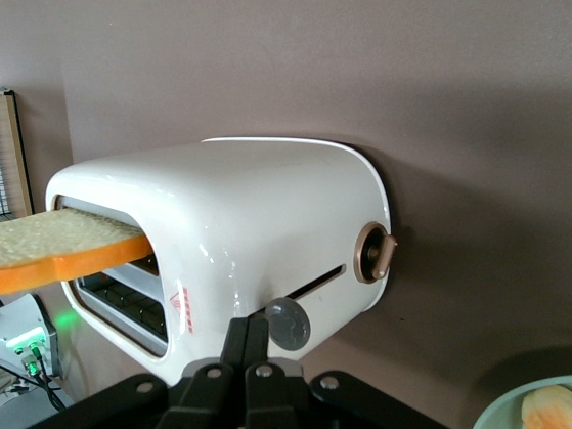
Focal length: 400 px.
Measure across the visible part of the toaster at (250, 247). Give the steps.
Actual size ≈ 25.7 cm
Edges: (62, 286), (389, 220)
Apparent size = sqrt((389 - 62)^2 + (286 - 220)^2) = 334 px
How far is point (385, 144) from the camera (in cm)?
28.0
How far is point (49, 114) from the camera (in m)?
0.70
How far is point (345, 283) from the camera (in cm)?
23.9
